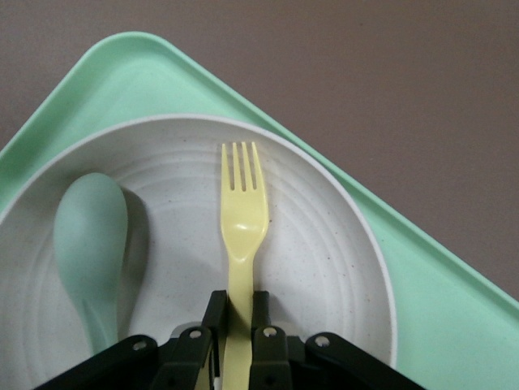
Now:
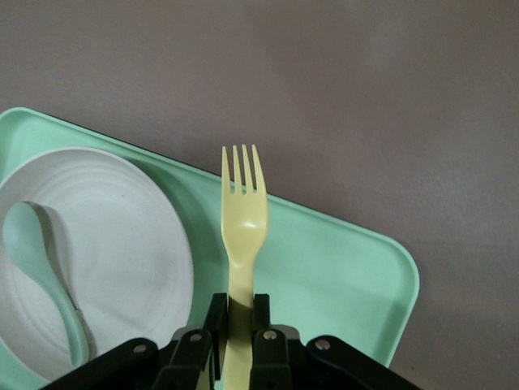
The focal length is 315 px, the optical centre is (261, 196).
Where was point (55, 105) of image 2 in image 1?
[195, 55]
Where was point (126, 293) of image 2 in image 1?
hidden
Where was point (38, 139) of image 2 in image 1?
[151, 91]
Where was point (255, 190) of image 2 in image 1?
moved
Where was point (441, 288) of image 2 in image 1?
out of view
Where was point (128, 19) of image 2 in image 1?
out of view
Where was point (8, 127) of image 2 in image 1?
[113, 58]
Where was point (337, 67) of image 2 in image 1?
out of view
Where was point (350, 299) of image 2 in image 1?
out of view
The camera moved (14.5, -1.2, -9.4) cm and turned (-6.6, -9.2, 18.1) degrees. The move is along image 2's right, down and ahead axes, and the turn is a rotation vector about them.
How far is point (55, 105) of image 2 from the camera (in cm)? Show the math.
In image 1: (195, 55)
Lens distortion: small
Without the rotation = (195, 55) rotated by (6.6, 9.2, -18.1) degrees = (197, 36)
Shift in x = 197 - 55 = 142 px
Pixels from centre = 197 - 261 = -64 px
Depth = (focal length × move right - pixels from centre × move ahead) / shift = (315 × 14.5 - (-64) × (-9.4)) / 142 = (4567.5 - 601.6) / 142 = 3965.9 / 142 = 27.9 cm
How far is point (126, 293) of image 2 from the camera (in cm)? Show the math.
In image 1: hidden, so can't triangulate
Estimated depth ≈ 26.4 cm
